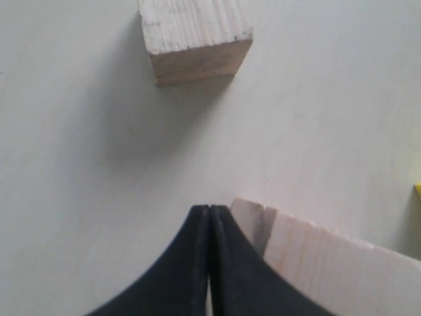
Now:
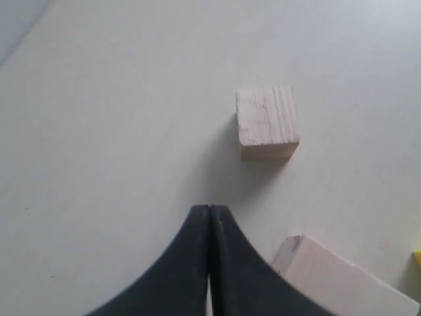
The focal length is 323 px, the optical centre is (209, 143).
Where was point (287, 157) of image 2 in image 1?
[231, 73]
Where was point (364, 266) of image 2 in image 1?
[352, 219]
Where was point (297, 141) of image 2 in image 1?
[249, 36]
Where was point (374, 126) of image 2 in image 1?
[353, 11]
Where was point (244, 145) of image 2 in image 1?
[155, 53]
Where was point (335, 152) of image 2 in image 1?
[302, 57]
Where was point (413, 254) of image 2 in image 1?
[414, 189]
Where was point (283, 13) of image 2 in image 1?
out of view
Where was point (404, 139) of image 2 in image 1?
[393, 27]
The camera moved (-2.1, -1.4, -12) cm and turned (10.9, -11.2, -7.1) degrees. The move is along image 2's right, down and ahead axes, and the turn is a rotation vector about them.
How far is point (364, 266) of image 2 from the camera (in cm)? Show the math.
Match in image 1: (352, 219)
Lens distortion: small
Corrected for the turn = (352, 219) rotated by (-10.9, 11.2, 7.1) degrees = (434, 327)
Parallax in x = 434 − 364 = 70 px
Pixels from centre = 434 − 209 = 225 px
Depth = (focal length × move right − pixels from centre × move ahead) ÷ parallax = (323 × (-2.1) − 225 × (-12)) ÷ 70 = (-678.3 − (-2700)) ÷ 70 = 2021.7 ÷ 70 = 28.9 cm
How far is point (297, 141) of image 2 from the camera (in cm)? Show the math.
Match in image 1: (249, 36)
Lens distortion: small
Corrected for the turn = (249, 36) rotated by (-10.9, 11.2, 7.1) degrees = (322, 107)
Parallax in y = 107 − 141 = -34 px
Pixels from centre = 107 − 143 = -36 px
Depth = (focal length × move down − pixels from centre × move ahead) ÷ parallax = (323 × (-1.4) − (-36) × (-12)) ÷ (-34) = (-452.2 − 432) ÷ (-34) = -884.2 ÷ (-34) = 26.0 cm
